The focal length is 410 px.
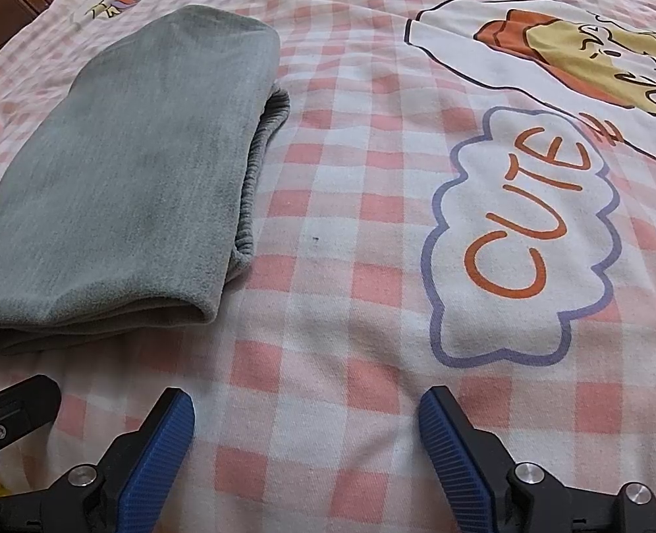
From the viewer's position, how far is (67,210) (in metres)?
0.145

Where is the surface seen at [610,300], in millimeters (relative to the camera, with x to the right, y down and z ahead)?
(96, 10, 113)

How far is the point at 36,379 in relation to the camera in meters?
0.122

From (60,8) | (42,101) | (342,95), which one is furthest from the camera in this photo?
(60,8)

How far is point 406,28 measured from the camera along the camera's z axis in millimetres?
289

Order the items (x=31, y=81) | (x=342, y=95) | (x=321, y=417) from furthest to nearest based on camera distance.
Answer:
1. (x=31, y=81)
2. (x=342, y=95)
3. (x=321, y=417)

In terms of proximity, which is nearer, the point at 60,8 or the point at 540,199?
the point at 540,199

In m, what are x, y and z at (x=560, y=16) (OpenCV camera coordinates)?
(0.223, -0.241, 0.286)

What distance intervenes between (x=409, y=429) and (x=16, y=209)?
195 millimetres

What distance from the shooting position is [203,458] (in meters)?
0.113

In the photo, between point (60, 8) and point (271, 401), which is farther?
point (60, 8)

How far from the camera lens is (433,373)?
0.114 meters

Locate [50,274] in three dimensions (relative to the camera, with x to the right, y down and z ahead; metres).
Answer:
(-0.101, 0.002, 0.123)

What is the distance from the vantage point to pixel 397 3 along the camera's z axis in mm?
331

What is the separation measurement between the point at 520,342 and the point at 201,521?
0.115 m

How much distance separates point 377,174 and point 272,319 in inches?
3.05

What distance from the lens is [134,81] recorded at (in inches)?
7.72

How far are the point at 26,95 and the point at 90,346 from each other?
454mm

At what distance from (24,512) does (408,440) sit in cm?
10.1

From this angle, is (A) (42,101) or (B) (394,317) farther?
(A) (42,101)

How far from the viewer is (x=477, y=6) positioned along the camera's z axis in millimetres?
309

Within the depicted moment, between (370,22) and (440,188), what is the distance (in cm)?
23.4

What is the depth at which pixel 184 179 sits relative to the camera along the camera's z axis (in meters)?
0.123
